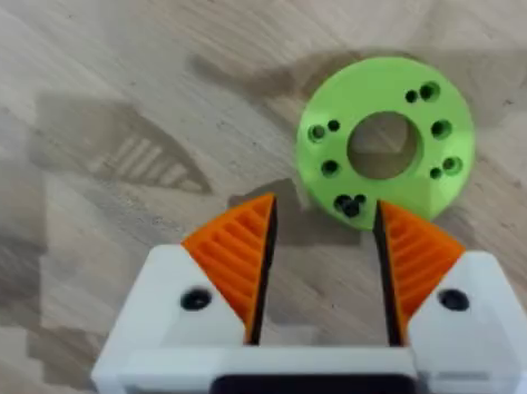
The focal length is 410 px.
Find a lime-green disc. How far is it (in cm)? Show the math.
Pixel: (384, 84)
Edges: (297, 155), (473, 126)
Span in pixels = √((473 - 297)² + (155 - 126)²) = 178 px
Real span ≈ 8.9 cm
Depth = focal length × real span / span in pixels = 410 × 8.9 / 178 = 20.5 cm
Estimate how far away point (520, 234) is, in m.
0.233
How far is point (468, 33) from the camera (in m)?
0.209
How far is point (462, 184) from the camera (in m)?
0.211
